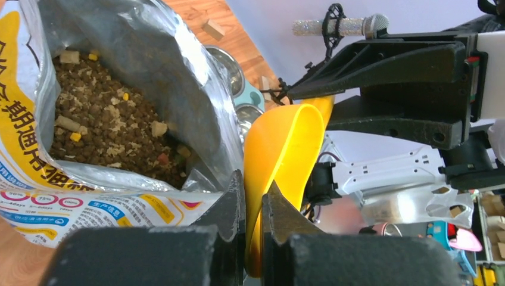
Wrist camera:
What's the along-axis gap between the gripper tips and the pet food at 107,125?
A. 6.7 centimeters
B. 11.1 centimeters
Answer: B. 11.1 centimeters
How far left/right must the TCP travel to sit in line with the pet food at 107,125?
A. 16.2 centimeters right
B. 16.2 centimeters left
Answer: B. 16.2 centimeters left
